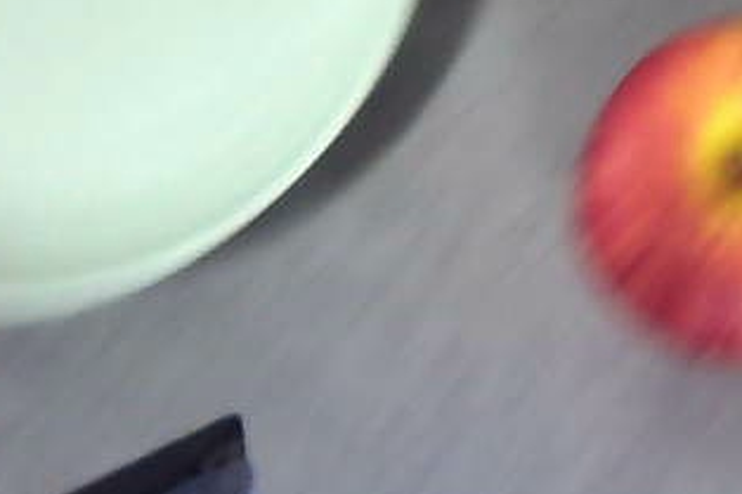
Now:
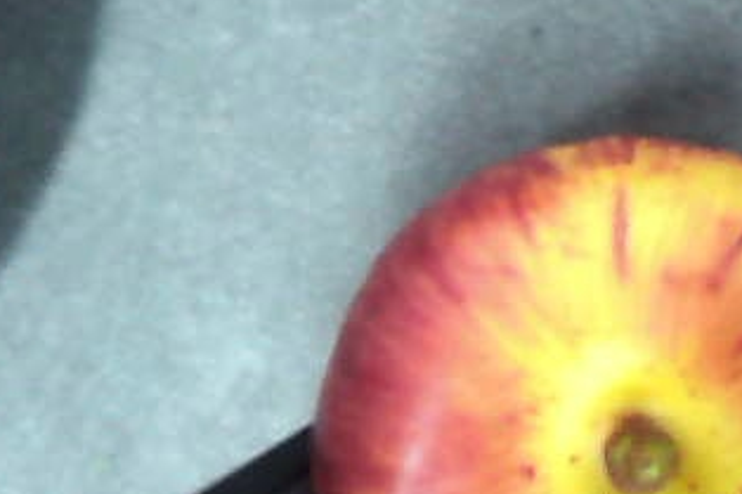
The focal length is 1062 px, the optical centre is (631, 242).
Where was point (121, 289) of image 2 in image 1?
[468, 152]
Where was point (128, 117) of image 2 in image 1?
[485, 56]
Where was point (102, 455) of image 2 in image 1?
[444, 247]
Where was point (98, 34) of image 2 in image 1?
[475, 10]
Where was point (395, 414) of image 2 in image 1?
[650, 130]
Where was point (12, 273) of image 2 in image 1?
[410, 137]
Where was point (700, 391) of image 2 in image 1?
out of view
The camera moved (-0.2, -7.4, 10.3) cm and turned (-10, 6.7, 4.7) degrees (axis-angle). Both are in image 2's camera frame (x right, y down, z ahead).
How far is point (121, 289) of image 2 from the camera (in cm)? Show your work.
In image 1: (468, 152)
Lens distortion: small
Corrected for the turn = (468, 152) rotated by (10, -6.7, -4.7) degrees = (316, -24)
Shift in y = -24 - 289 = -313 px
Pixels from centre = -24 - 242 = -266 px
Depth = (focal length * move down - pixels from centre * move ahead) / shift = (1062 * (-7.4) - (-266) * 10.3) / (-313) = (-7858.8 - (-2739.8)) / (-313) = -5119 / (-313) = 16.4 cm
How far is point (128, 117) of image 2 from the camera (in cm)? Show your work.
In image 1: (485, 56)
Lens distortion: small
Corrected for the turn = (485, 56) rotated by (10, -6.7, -4.7) degrees = (321, -131)
Shift in y = -131 - 117 = -248 px
Pixels from centre = -131 - 242 = -373 px
Depth = (focal length * move down - pixels from centre * move ahead) / shift = (1062 * (-7.4) - (-373) * 10.3) / (-248) = (-7858.8 - (-3841.9)) / (-248) = -4016.9 / (-248) = 16.2 cm
